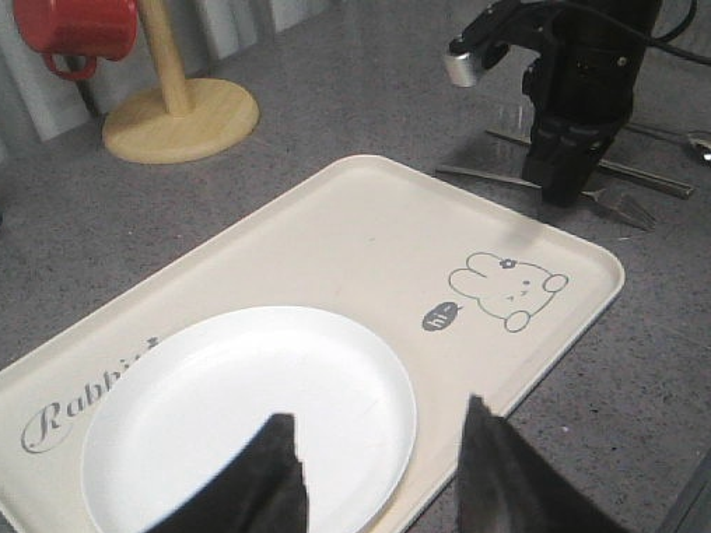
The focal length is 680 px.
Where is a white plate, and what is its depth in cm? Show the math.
Location: (185, 409)
Opposite edges: (93, 416), (411, 444)
Size in pixels = √((411 − 93)² + (444 − 416)²) = 319 px
Physical size ≈ 18.0 cm
Distance from the camera = focal length × physical size / size in pixels = 680 × 18.0 / 319 = 38.4 cm
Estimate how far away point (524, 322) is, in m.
0.448
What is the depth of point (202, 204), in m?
0.577
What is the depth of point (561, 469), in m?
0.371
